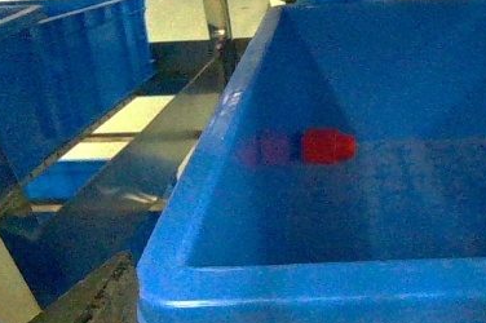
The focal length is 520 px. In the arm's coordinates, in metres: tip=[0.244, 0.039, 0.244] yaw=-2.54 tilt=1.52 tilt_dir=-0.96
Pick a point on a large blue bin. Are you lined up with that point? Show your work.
Large blue bin: pixel (367, 300)
Where the gripper would land if lowered vertically: below the picture
Offset right in the picture ≈ 0.005 m
Offset up in the picture ≈ 0.035 m
Picture right, in the arm's axes = (cos(yaw), sin(yaw)) = (cos(-2.54), sin(-2.54)) = (-0.824, -0.566)
Picture up, in the arm's axes = (-sin(yaw), cos(yaw)) = (0.566, -0.824)
Move = offset right · picture right + offset up · picture up = 0.005 · (-0.824, -0.566) + 0.035 · (0.566, -0.824) = (0.016, -0.032) m
Goal = tip + move = (0.244, 0.039) + (0.016, -0.032) = (0.260, 0.007) m
Length of the move = √(0.016² + (-0.032)²) = 0.036 m
Lined up (within 0.02 m)? 0.036 ≥ 0.02, so no
